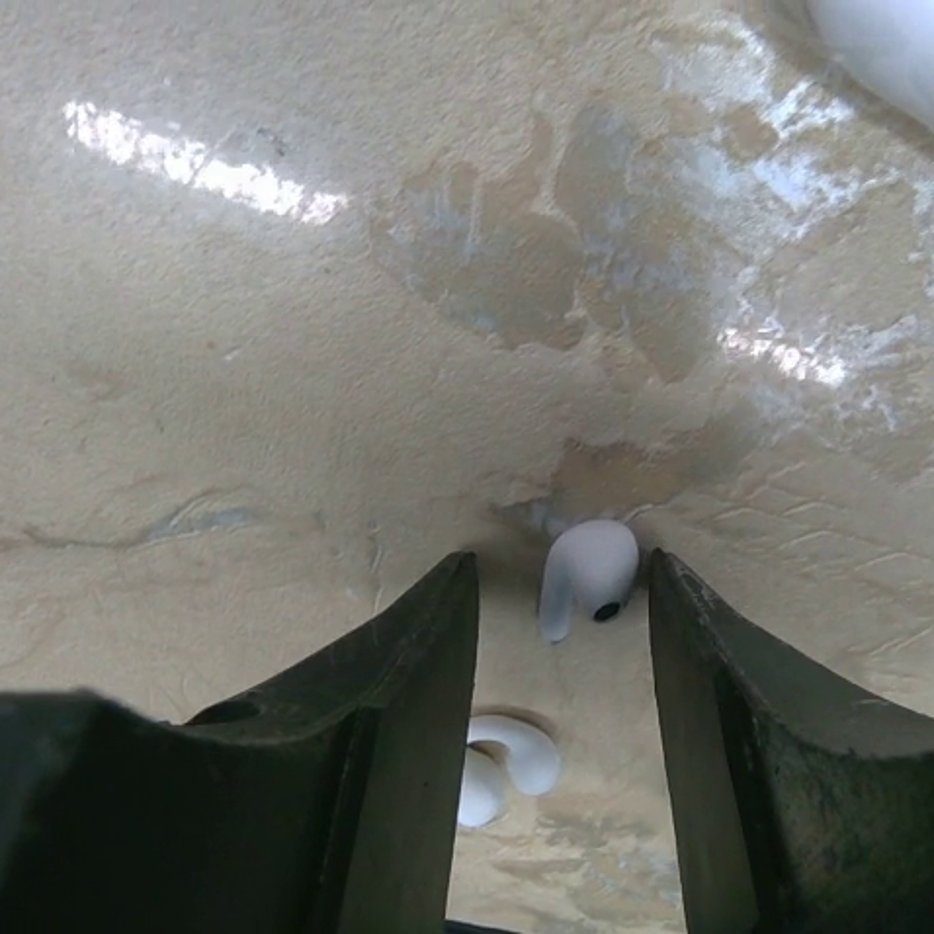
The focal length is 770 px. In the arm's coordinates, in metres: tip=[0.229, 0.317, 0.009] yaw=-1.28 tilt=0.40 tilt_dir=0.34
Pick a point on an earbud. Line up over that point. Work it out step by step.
Earbud: pixel (591, 561)
Spot straight below the gripper: (562, 569)
Gap right in the image ≈ 0.006 m
Gap up in the image ≈ 0.005 m
Image right, in the arm's axes = (cos(yaw), sin(yaw)) = (cos(-1.28), sin(-1.28)) = (0.287, -0.958)
Image up, in the arm's axes = (-sin(yaw), cos(yaw)) = (0.958, 0.287)
Move = gap right · image right + gap up · image up = 0.006 · (0.287, -0.958) + 0.005 · (0.958, 0.287) = (0.007, -0.004) m
New position = tip + move = (0.229, 0.317) + (0.007, -0.004) = (0.236, 0.313) m
Distance to move = √(0.007² + (-0.004)²) = 0.008 m
Lined up before the move (within 0.02 m)? 0.008 < 0.02, so yes
